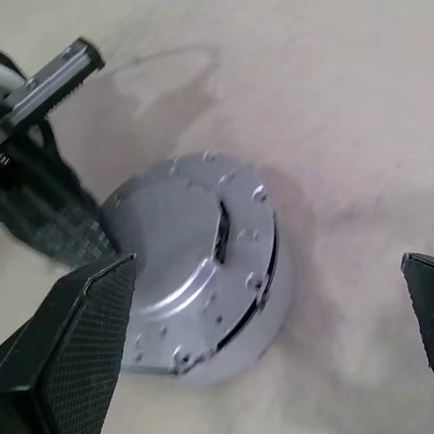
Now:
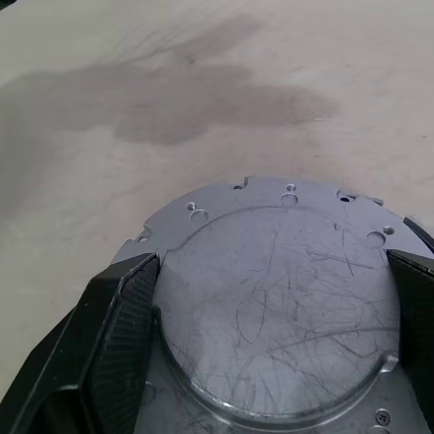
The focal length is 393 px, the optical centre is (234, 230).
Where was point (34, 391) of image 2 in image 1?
on the gripper
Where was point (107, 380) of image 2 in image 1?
on the gripper
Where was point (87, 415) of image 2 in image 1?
on the gripper
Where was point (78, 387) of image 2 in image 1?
on the gripper
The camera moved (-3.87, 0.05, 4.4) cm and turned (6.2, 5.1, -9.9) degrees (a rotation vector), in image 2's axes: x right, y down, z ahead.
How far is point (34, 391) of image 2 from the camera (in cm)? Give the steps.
In image 1: it moves with the camera, so can't triangulate
Depth ≈ 5.7 cm
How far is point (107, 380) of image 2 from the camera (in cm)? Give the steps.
In image 1: it moves with the camera, so can't triangulate
Depth ≈ 6.4 cm
